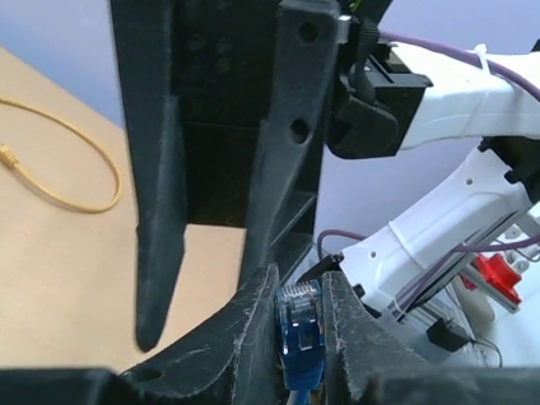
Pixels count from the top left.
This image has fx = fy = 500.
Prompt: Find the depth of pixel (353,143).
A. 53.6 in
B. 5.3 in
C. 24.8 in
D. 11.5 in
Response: D

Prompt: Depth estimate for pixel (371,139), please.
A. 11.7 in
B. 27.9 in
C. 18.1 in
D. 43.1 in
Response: A

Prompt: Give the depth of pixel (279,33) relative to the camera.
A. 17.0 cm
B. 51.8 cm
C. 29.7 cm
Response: A

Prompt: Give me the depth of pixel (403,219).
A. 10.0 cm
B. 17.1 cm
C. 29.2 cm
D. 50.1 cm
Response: D

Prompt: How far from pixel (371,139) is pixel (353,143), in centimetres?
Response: 1.2 cm.

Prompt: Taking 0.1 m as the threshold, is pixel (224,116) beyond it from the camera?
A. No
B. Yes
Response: B

